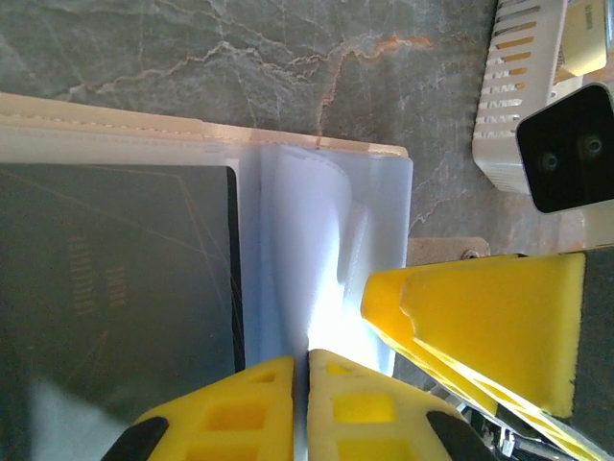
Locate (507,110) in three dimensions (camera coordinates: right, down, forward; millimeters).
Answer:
(122, -72, 222)

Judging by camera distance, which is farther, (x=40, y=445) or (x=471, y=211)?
(x=471, y=211)

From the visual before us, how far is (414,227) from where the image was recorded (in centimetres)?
19.2

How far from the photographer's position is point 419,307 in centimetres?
9.4

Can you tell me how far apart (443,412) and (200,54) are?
92mm

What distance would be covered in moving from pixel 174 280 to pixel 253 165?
0.038m

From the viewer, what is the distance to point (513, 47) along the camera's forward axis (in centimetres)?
22.7

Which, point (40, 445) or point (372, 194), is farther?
point (372, 194)

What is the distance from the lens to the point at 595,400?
0.247ft

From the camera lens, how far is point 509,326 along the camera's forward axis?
82 mm

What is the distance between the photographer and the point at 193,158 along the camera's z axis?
0.093 meters

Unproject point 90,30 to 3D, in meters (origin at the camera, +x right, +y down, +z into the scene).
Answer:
(-0.041, -0.039, 0.073)

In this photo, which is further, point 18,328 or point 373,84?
point 373,84

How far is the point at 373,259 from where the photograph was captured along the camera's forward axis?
15.5 cm

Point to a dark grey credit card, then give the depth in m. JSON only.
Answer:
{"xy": [116, 289], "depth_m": 0.082}

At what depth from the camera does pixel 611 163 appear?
0.430 ft

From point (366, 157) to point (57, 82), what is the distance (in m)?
0.104
